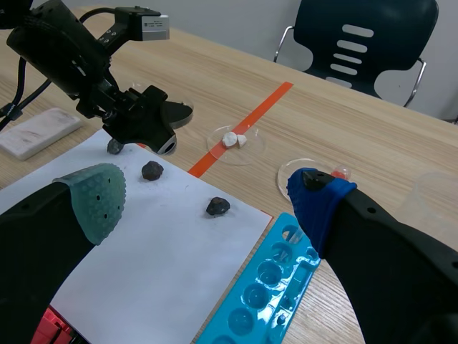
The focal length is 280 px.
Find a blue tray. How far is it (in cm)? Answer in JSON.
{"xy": [266, 287], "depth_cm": 27.5}
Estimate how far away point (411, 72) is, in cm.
110.9
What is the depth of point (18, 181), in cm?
36.0
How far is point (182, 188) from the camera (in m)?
0.376
